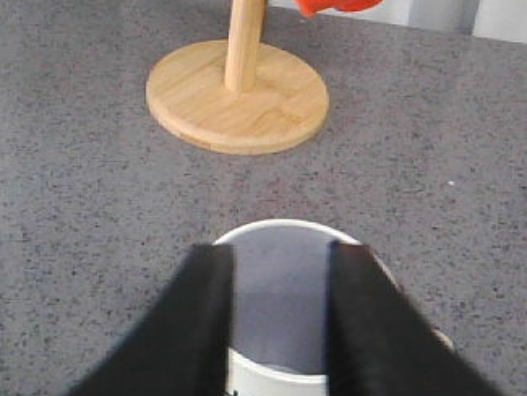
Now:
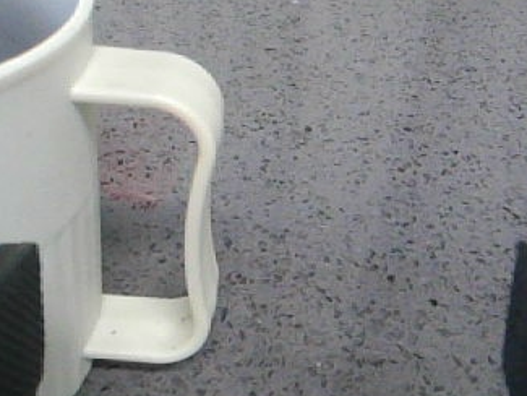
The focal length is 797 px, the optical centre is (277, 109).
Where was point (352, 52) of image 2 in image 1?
[492, 238]
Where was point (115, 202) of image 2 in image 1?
hidden
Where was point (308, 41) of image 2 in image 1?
[461, 223]
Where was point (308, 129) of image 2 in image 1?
[463, 304]
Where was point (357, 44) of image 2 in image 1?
[495, 231]
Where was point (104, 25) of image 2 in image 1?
[322, 191]
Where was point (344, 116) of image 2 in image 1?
[486, 296]
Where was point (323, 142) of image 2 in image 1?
[473, 316]
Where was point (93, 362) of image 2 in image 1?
out of view
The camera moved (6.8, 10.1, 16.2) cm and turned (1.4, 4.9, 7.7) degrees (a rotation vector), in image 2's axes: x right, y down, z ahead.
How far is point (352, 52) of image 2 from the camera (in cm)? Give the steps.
Match in image 1: (492, 238)
Lens distortion: small
Corrected for the turn = (492, 238) rotated by (-1.4, -4.9, -7.7) degrees = (437, 230)
Parallax in y = 230 - 52 = 178 px
Pixels from centre = 230 - 109 = 121 px
Depth = (focal length * move down - pixels from centre * move ahead) / parallax = (797 * 10.1 - 121 * 16.2) / 178 = (8049.7 - 1960.2) / 178 = 6089.5 / 178 = 34.2 cm
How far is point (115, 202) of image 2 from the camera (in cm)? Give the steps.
Match in image 1: hidden, so can't triangulate
Estimated depth: about 25.1 cm
